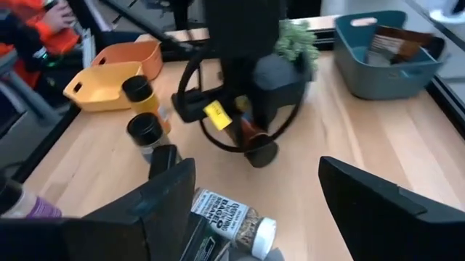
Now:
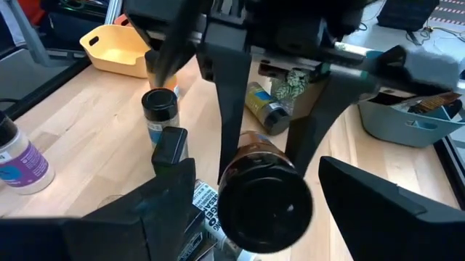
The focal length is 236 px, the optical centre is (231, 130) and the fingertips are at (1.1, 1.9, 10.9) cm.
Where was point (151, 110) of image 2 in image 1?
[138, 136]
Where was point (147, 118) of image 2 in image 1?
[137, 144]
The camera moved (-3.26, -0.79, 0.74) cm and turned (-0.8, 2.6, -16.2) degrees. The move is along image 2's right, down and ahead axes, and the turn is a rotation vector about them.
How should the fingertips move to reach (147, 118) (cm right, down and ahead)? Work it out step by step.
Same point in image 1: (137, 144)
Lens distortion: small
Corrected for the turn = (137, 144) rotated by (0.8, -2.6, 16.2) degrees = (125, 112)
Parallax in x = 125 - 147 = -22 px
Pixels from centre = 125 - 231 = -106 px
Depth = (focal length · move right - pixels from centre · move ahead) / parallax = (236 · (-3.26) - (-106) · 0.74) / (-22) = (-769.36 - (-78.44)) / (-22) = -690.92 / (-22) = 31.4 cm
Right of the camera ≈ -11.3 cm
Down from the camera ≈ -1.5 cm
From the fingertips = (right, down, depth) - fingertips = (-11.3, -1.5, 31.4) - (1.1, 1.9, 10.9) = (-12.4, -3.4, 20.5) cm
Between the fingers? no
